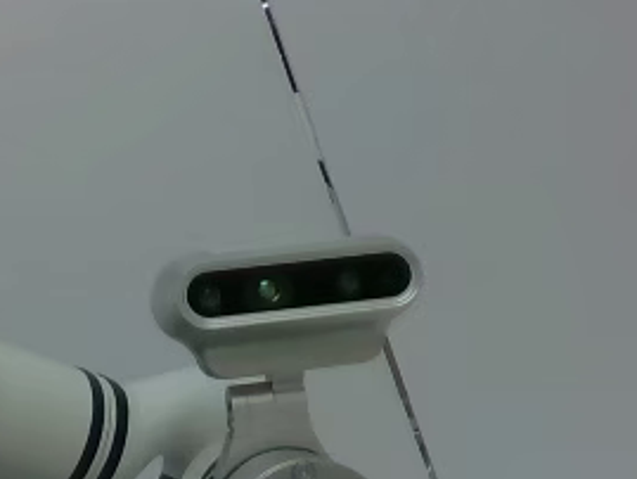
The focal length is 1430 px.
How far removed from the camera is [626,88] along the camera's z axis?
89.7cm

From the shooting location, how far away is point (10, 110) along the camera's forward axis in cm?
86.4

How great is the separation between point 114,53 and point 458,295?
0.258 metres

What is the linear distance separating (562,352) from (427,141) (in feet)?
0.515

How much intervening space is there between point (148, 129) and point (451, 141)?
0.611ft

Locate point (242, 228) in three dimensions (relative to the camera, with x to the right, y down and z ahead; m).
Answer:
(-0.047, -0.007, 0.879)

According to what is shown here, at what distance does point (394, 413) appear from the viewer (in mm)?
896

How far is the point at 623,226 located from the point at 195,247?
0.872ft

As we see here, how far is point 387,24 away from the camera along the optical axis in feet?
2.900

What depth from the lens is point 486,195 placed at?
35.20 inches

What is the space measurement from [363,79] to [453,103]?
0.057 metres

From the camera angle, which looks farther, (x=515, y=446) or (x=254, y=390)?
(x=515, y=446)

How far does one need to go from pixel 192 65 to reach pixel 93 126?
7.1 cm

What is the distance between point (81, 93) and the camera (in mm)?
867

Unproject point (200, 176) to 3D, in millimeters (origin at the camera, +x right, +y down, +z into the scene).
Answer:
(-72, -38, 875)

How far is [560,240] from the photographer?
2.949 ft

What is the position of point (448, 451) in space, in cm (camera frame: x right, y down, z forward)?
(8.2, 13.3, 90.0)

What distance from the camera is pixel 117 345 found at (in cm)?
87.5

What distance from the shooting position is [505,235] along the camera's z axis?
896 millimetres
